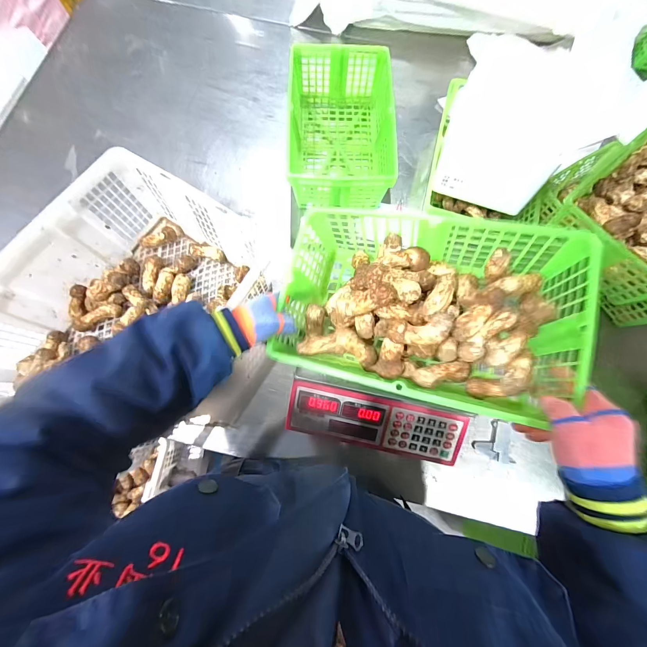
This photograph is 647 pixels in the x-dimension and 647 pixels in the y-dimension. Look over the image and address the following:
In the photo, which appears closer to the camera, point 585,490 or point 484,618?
point 484,618

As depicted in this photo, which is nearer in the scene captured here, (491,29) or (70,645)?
(70,645)

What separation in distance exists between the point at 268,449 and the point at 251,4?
114.1cm

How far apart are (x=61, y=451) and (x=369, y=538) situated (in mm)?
248

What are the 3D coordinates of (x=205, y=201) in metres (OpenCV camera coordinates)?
(-0.198, -0.205, 0.510)

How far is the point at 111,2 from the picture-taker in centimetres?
83.1

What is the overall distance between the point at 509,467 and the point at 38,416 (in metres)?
0.66

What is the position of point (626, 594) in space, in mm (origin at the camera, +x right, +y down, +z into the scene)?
(225, 201, 226)

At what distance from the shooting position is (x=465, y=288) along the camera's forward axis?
0.40 m

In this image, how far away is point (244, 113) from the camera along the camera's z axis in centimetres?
74.9

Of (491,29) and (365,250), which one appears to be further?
(491,29)

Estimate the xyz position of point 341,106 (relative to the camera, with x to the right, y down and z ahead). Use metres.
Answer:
(0.044, -0.531, 0.742)

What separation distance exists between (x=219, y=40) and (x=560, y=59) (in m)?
0.86

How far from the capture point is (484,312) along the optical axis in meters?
0.36

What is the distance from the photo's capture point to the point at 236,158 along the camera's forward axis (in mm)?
724

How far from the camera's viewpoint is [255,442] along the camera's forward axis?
0.56 m

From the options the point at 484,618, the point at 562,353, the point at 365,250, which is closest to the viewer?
the point at 484,618

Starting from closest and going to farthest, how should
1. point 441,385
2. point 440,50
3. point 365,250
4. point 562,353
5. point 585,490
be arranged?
point 585,490 → point 562,353 → point 441,385 → point 365,250 → point 440,50

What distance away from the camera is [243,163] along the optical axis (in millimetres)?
722

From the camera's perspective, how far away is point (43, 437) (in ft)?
0.78

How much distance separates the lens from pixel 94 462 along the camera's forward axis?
0.26m

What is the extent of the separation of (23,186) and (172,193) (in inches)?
18.45

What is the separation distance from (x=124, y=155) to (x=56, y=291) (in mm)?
278
